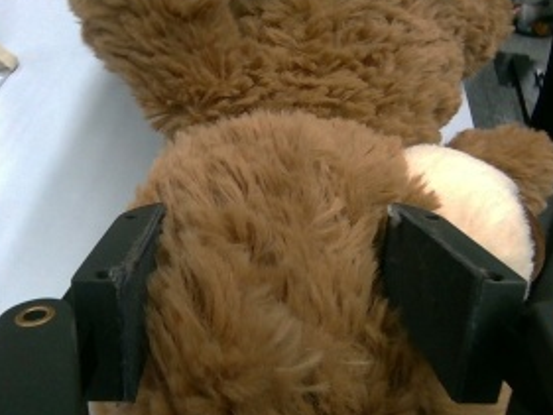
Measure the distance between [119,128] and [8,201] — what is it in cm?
7.4

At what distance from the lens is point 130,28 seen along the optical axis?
0.16 meters

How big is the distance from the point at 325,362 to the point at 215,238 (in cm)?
3.5

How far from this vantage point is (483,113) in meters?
1.27

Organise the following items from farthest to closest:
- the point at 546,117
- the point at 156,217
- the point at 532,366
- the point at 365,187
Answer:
the point at 546,117
the point at 365,187
the point at 156,217
the point at 532,366

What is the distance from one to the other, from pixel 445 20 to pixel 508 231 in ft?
0.38

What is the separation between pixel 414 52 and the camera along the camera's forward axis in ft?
0.57

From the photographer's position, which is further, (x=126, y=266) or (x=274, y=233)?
(x=274, y=233)

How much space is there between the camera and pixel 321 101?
0.538 feet

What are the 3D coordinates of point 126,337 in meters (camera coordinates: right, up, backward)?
(-0.026, -0.023, -0.072)

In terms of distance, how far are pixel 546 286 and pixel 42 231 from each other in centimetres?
34.5

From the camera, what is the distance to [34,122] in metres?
0.25

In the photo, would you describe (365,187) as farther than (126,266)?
Yes

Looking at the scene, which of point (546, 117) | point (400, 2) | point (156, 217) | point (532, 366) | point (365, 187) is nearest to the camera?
point (532, 366)

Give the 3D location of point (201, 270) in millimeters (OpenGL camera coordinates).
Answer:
(-16, -13, -90)

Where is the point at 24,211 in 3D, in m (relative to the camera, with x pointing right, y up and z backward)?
(-0.133, -0.002, -0.214)

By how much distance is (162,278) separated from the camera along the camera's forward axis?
89mm

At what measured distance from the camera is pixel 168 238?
0.314 feet

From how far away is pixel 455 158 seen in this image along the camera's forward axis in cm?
13.9

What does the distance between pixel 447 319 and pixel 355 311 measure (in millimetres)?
21

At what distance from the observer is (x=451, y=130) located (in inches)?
10.69

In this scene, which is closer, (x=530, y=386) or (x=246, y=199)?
(x=530, y=386)

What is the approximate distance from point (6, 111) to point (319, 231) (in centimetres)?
24.1
